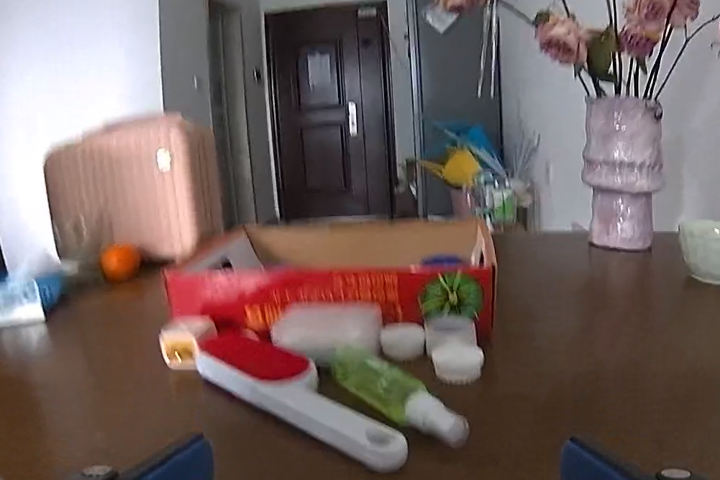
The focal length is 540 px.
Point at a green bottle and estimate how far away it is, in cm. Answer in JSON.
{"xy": [372, 379], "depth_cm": 36.2}
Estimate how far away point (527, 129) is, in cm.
233.8
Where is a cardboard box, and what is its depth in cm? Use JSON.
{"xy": [225, 275], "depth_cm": 48.1}
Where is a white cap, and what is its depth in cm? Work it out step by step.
Position in the image: (429, 415)
Opposite edges: (406, 402), (468, 433)
Size in the image = √((468 - 406)² + (433 - 402)²) = 69 px
True size ≈ 4.4 cm
Depth = focal length · true size / size in the image = 540 · 4.4 / 69 = 34.4 cm
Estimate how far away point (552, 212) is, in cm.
198.3
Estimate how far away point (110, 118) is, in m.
2.649
